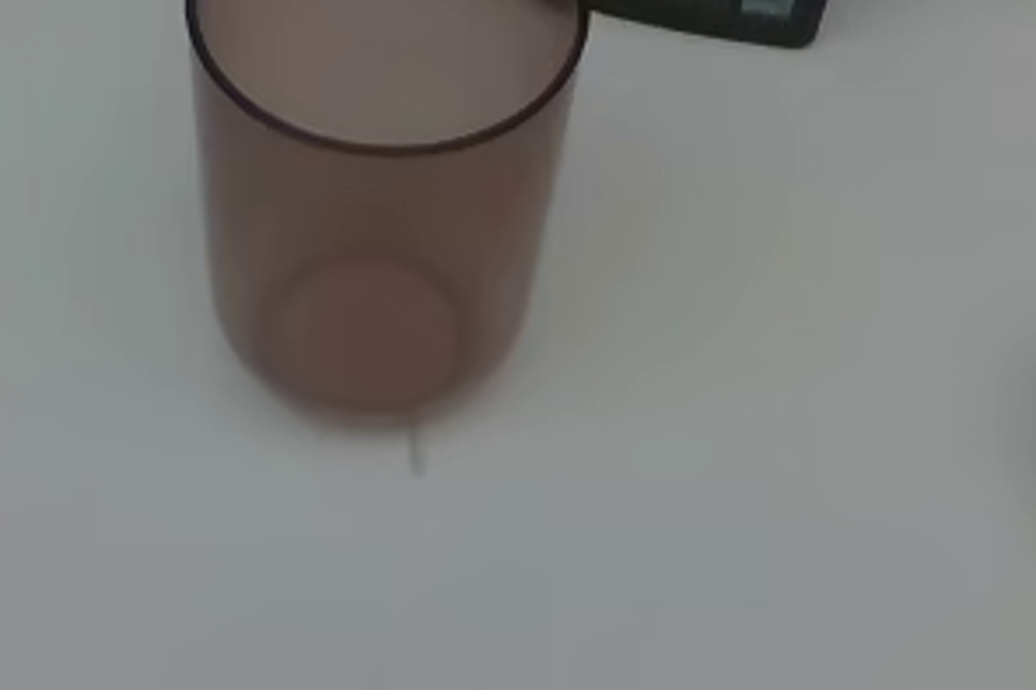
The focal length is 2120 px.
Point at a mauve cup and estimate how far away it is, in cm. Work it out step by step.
Position in the image: (386, 12)
Endpoints: (201, 138), (561, 138)
Apparent span = 561 - 201 = 360 px
True span ≈ 6.1 cm
Depth = focal length * true span / apparent span = 2120 * 6.1 / 360 = 35.9 cm
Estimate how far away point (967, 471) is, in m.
0.421
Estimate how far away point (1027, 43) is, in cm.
49.2
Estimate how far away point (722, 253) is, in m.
0.451
